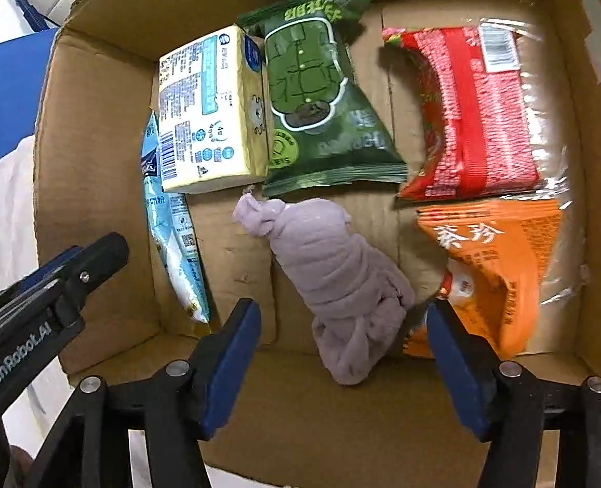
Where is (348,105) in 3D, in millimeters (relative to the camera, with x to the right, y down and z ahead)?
(19, -59, 128)

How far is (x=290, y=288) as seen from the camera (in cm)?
19.2

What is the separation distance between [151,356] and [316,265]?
0.473 feet

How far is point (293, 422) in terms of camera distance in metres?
0.13

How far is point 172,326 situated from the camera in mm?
234

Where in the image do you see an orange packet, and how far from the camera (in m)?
[496,265], 0.110 m

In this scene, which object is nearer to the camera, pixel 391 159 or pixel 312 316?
pixel 391 159

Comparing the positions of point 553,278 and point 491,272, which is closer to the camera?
point 491,272

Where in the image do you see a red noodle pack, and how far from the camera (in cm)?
(475, 114), 11.7 cm

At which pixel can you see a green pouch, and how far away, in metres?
(317, 98), 0.130 metres

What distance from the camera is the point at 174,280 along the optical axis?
0.636 feet

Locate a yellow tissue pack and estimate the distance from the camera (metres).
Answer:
(210, 114), 0.145 metres

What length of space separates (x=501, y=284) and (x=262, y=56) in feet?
0.56

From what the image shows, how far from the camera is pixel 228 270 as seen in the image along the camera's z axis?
20.6 centimetres

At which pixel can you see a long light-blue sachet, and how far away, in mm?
(170,238), 196 mm

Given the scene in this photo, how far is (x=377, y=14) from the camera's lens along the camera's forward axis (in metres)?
0.15

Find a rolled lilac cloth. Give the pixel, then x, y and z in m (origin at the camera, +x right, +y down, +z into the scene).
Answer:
[339, 280], at (0.018, 0.017, 0.146)

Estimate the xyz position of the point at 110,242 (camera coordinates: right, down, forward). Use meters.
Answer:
(-0.089, 0.001, 0.130)

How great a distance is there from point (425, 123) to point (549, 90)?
0.262ft

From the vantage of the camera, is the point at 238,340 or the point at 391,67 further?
the point at 391,67

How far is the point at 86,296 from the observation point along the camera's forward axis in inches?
4.33

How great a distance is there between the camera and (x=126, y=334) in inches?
8.21

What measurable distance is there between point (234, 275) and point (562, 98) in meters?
0.23
